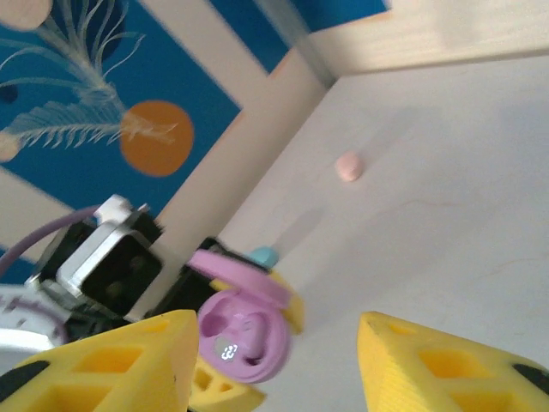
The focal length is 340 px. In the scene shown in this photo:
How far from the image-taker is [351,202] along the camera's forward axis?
1.920ft

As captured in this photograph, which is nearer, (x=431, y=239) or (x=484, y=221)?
(x=484, y=221)

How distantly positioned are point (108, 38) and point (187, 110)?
0.20 m

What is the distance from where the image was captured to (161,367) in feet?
0.22

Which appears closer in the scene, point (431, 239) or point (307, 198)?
point (431, 239)

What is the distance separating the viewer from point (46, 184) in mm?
645

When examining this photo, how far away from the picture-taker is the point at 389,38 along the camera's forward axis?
0.69m

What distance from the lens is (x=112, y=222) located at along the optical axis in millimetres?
196

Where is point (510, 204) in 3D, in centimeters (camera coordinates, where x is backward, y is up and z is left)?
(-40.7, 0.0, -29.3)

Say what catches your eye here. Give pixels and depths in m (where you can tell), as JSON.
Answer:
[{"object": "blue case", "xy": [262, 256]}, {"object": "pink case", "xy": [244, 335], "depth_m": 0.172}]

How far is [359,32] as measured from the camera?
0.73m

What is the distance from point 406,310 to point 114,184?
1.981 feet

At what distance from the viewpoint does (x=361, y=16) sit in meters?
0.69

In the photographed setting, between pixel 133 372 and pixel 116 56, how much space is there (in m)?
0.73

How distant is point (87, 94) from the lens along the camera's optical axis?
25.48 inches

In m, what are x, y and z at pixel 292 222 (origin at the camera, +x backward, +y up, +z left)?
(-0.654, -0.035, -0.041)

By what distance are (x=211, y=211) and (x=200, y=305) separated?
616 mm

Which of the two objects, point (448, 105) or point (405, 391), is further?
point (448, 105)
